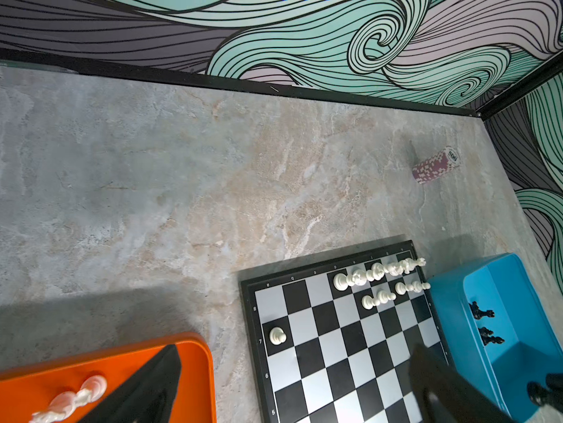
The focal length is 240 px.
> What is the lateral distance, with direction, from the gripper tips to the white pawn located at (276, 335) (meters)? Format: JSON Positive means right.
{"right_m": -0.016}
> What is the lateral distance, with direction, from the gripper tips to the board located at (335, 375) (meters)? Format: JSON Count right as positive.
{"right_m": 0.050}
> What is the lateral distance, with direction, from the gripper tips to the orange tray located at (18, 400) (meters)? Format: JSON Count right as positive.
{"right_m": -0.218}
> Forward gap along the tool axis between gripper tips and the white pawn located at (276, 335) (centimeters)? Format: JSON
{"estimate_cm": 11.3}
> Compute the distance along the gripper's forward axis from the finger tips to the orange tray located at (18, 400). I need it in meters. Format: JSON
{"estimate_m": 0.049}
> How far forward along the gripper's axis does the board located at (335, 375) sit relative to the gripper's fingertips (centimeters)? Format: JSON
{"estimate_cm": 10.8}
